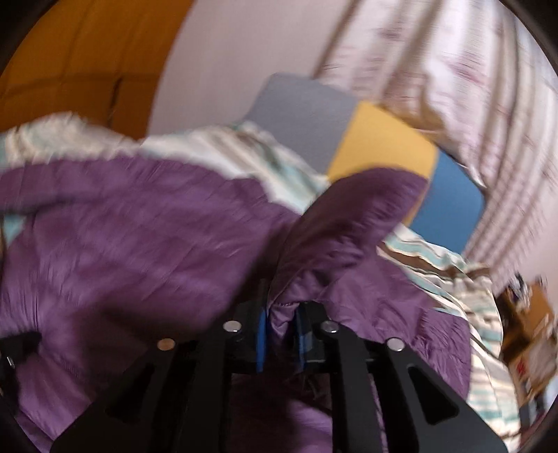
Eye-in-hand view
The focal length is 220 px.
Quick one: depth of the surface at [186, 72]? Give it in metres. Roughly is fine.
roughly 1.06 metres
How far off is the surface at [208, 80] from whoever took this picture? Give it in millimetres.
roughly 1053 millimetres
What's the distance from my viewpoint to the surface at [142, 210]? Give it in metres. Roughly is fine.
roughly 0.18 metres
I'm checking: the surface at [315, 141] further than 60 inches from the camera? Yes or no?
no
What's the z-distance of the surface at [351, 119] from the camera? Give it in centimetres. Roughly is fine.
roughly 71 centimetres
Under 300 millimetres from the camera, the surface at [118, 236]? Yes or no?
yes
